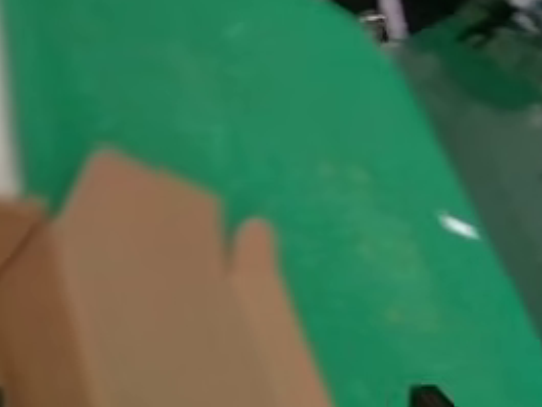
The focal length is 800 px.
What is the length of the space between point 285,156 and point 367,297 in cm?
13.8

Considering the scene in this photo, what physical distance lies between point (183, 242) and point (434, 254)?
0.389 meters

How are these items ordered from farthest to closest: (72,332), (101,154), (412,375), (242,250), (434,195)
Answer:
(434,195) > (412,375) > (242,250) > (101,154) > (72,332)

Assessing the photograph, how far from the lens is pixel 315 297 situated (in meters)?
0.620

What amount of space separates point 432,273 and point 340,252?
0.143 metres

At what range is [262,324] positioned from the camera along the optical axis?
0.548 m

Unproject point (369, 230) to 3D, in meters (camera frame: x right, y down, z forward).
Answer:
(0.086, 0.022, 0.747)

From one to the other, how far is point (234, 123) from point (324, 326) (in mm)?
185

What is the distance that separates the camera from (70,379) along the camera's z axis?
14.47 inches

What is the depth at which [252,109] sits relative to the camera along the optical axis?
719mm

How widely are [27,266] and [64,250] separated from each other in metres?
0.022

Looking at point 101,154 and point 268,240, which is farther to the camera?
point 268,240

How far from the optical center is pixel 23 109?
0.500 metres

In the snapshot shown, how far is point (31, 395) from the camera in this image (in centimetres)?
37.8

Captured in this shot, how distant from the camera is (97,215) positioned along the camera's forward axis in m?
0.425

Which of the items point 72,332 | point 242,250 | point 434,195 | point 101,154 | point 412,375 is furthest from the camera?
point 434,195

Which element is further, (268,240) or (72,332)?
(268,240)

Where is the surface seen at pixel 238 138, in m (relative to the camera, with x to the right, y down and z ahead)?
(-0.028, -0.055, 0.671)

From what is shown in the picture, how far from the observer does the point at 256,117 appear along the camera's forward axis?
71.8 cm

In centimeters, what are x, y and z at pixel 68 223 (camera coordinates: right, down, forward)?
(-10.3, 1.1, 40.2)

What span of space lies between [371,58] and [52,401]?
758 millimetres

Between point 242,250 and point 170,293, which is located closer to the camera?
point 170,293

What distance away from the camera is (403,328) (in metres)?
0.691
